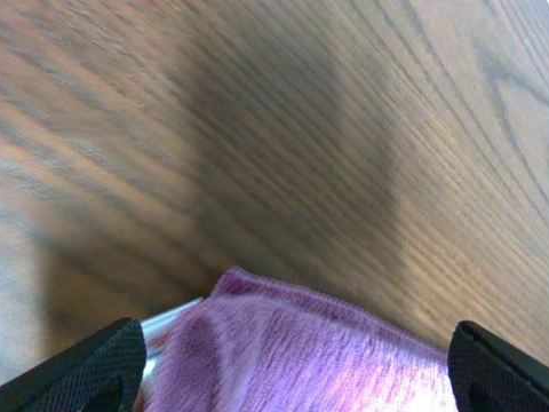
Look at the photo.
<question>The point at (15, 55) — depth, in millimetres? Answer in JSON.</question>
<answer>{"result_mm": 114}</answer>
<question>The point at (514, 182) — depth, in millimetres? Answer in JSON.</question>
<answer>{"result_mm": 236}</answer>
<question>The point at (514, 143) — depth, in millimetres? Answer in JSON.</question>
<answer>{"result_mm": 238}</answer>
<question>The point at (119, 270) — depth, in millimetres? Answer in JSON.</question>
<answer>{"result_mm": 124}</answer>
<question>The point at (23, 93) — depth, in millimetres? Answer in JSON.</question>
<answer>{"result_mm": 114}</answer>
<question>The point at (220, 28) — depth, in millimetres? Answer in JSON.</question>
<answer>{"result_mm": 144}</answer>
